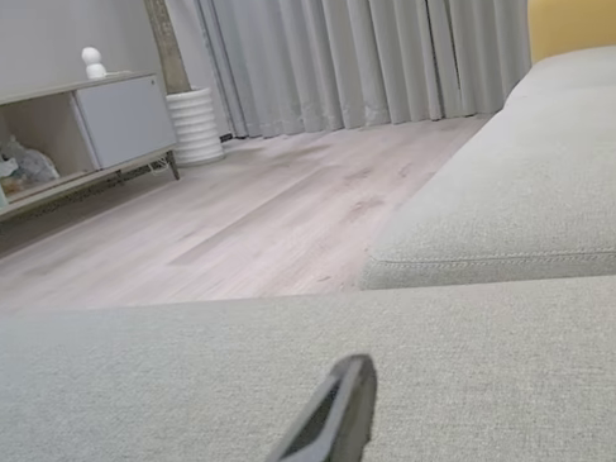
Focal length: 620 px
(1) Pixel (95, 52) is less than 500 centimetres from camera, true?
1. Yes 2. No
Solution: 1.
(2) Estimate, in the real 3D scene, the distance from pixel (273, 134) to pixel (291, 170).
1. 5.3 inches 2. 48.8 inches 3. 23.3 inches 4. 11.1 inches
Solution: 2.
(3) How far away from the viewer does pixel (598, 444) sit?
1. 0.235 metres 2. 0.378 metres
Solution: 1.
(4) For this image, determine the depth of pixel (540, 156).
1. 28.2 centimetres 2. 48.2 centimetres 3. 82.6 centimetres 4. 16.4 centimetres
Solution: 3.
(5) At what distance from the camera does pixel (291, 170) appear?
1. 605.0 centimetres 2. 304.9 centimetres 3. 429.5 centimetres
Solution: 2.
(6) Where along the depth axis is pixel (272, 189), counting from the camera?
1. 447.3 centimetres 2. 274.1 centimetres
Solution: 2.
